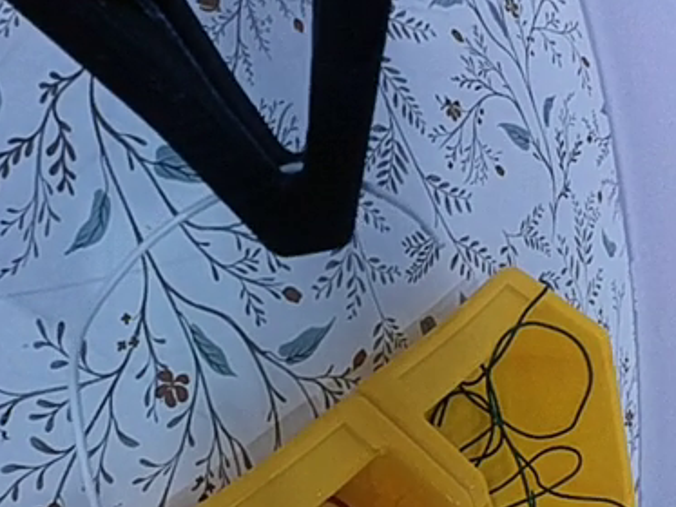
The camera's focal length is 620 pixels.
Question: Does the camera see the spot at x=444, y=131 at a greater distance than the spot at x=307, y=404? Yes or no?
Answer: yes

Question: How far away from the viewer does the spot at x=579, y=181 sit?
Answer: 420 millimeters

Question: distance camera the spot at x=292, y=364
Answer: 275 millimeters

Question: Looking at this photo, is the spot at x=405, y=433 farther from the camera than the spot at x=521, y=109? Yes or no?
Answer: no

Question: Depth of the spot at x=535, y=209 from the viewer?
Answer: 386 millimeters

Question: I want to know how far the spot at x=444, y=131 is from the spot at x=535, y=209.
Answer: 93 millimeters

Question: Distance of the spot at x=521, y=109 relative to the spot at x=307, y=404?
Answer: 233 millimeters

